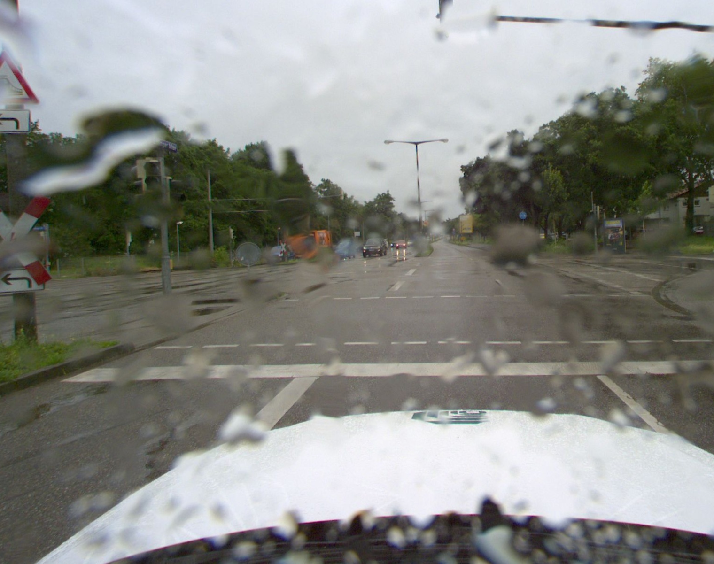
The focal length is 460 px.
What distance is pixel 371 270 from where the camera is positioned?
22.0m

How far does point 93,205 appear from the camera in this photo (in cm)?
739

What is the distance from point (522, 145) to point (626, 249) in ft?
59.8

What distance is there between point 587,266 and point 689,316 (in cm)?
1160

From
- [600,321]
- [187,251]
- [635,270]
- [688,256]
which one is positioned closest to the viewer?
[600,321]

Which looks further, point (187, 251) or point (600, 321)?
point (187, 251)

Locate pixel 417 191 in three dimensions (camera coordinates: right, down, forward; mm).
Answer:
(5421, -7729, 38887)

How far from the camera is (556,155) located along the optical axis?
41.8 m

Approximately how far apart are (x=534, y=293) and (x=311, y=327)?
6102 mm

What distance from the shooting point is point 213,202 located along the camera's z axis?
63417 millimetres

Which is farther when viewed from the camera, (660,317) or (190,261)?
(190,261)

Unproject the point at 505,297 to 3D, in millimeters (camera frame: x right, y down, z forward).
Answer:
(3735, 385, 10972)

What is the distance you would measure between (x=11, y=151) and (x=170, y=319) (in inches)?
2769

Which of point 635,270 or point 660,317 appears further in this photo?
point 635,270

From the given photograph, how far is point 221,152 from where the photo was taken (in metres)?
67.5

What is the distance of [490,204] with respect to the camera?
174 feet

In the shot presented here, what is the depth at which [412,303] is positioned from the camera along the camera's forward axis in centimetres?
1057

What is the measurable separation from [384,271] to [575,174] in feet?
93.5

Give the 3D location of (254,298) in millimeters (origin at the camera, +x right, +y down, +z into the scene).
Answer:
(-2506, 376, 12640)

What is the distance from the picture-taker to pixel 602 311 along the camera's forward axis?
343 inches

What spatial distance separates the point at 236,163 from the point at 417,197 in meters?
44.6

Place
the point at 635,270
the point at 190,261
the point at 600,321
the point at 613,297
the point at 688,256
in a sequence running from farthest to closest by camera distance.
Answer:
the point at 190,261 > the point at 688,256 > the point at 635,270 > the point at 613,297 > the point at 600,321

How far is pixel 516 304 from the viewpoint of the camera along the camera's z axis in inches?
389
